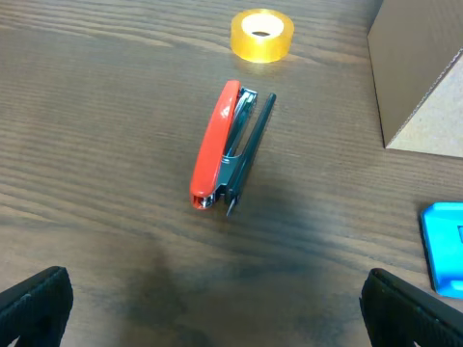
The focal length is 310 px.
Is the fingertip distance to the yellow tape roll at column 262, row 27 shorter than 50cm?
=> Yes.
